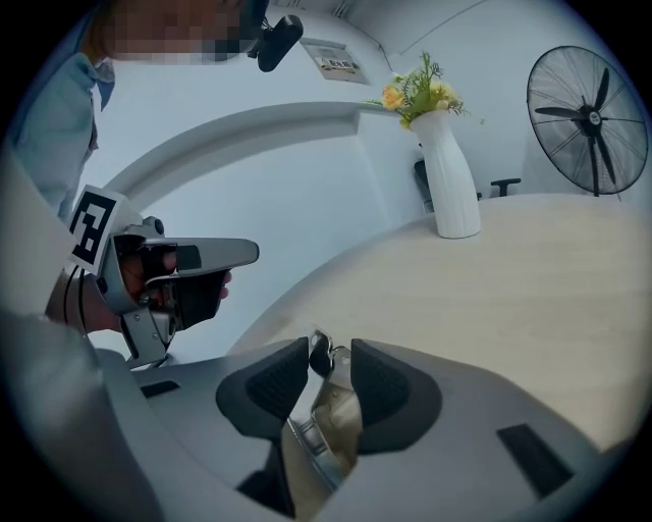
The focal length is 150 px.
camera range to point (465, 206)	218 mm.
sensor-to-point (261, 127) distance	658 mm.
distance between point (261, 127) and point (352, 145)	609 mm.
